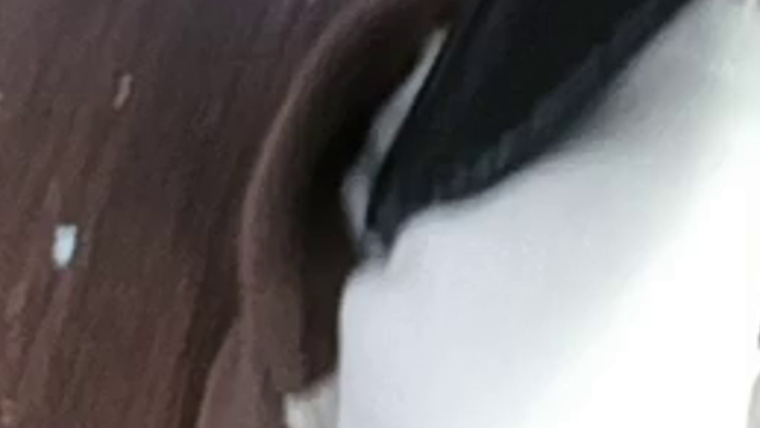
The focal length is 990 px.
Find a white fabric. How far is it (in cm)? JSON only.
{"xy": [553, 356], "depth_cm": 8.5}
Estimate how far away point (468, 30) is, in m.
0.09
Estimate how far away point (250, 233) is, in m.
0.12
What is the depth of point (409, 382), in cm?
8.8
